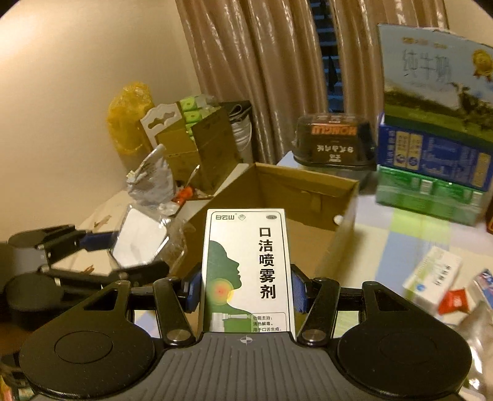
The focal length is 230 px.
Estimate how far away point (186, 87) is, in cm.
172.0
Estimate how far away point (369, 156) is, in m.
0.445
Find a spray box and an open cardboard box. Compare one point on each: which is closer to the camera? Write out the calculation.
Spray box: pixel (246, 271), depth ≈ 11.0 cm
Open cardboard box: pixel (307, 191), depth ≈ 42.1 cm
Compare the depths: 11.0 < 42.1
Closer: spray box
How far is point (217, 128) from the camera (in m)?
1.248
